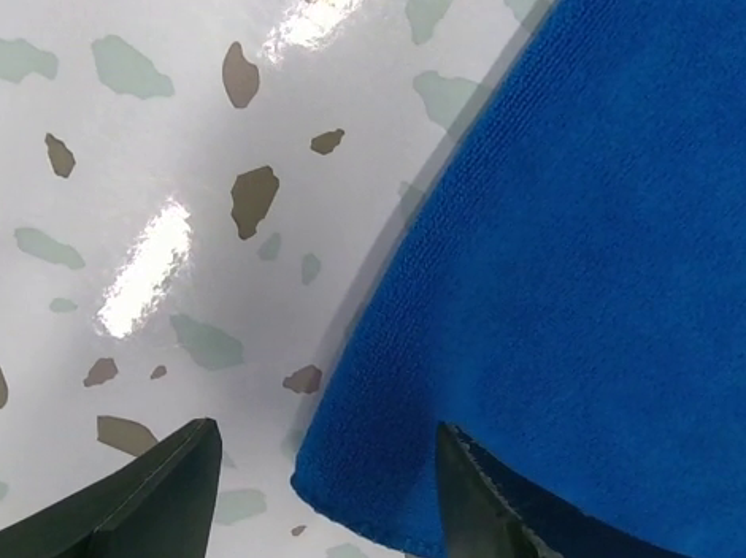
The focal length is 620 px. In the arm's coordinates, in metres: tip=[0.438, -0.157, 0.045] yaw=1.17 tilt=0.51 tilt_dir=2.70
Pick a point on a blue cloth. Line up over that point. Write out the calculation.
Blue cloth: pixel (615, 292)
Where the gripper would land: (326, 392)
Error right in the picture ~ 0.079 m
Error up in the picture ~ 0.027 m
Picture right, in the arm's axes = (cos(yaw), sin(yaw)) = (cos(1.17), sin(1.17)) = (0.390, 0.921)
Picture up, in the arm's axes = (-sin(yaw), cos(yaw)) = (-0.921, 0.390)
Move = error right * picture right + error up * picture up = 0.079 * (0.390, 0.921) + 0.027 * (-0.921, 0.390) = (0.006, 0.083) m
Target = tip + move = (0.438, -0.157) + (0.006, 0.083) = (0.444, -0.074) m
Length of the move = sqrt(0.006**2 + 0.083**2) = 0.083 m
Lined up before moving (within 0.02 m)? 0.083 >= 0.02, so no
